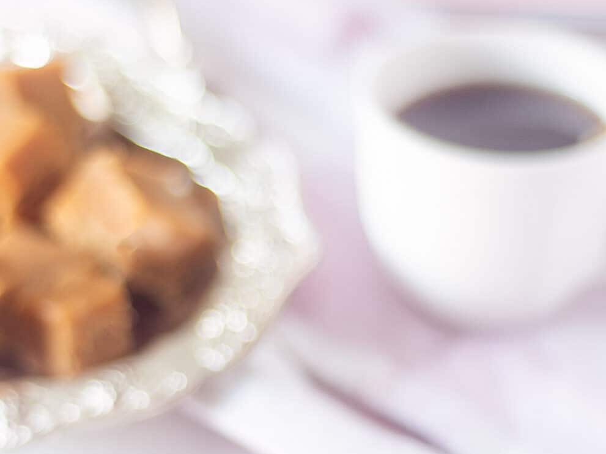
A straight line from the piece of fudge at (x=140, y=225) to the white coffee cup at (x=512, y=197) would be 3.6 in long.
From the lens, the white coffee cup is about 15.0 in away.
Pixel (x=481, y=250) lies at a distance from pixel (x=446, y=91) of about 1.8 in.
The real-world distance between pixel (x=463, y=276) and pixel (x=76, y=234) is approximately 3.9 in.
